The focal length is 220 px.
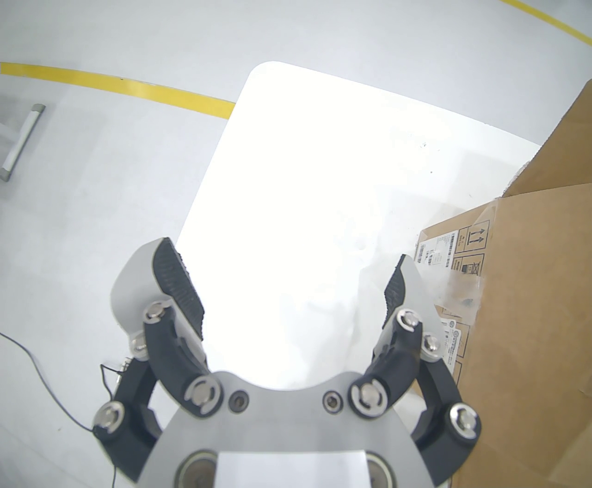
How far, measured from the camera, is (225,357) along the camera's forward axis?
0.360 meters

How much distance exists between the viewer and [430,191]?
1.267ft

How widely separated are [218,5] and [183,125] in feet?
2.726

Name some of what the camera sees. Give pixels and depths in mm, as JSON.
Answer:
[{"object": "box", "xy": [523, 296], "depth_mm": 178}]

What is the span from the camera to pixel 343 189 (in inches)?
15.41

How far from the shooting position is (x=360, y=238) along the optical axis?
37.9 cm

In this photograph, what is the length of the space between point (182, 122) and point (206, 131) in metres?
0.144

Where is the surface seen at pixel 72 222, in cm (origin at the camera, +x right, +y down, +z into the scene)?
(-109.0, -11.3, 105.5)

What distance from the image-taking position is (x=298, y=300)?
36.8 cm

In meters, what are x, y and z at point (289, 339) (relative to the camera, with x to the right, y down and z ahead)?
(0.003, 0.155, 0.360)

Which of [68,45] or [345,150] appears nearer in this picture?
[345,150]

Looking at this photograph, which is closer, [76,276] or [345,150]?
[345,150]

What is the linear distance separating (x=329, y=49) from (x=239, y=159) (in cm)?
120.8

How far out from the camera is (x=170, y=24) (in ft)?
3.933

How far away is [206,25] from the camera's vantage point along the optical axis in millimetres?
1189

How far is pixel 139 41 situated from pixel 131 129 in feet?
1.944

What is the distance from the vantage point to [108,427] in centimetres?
6.2
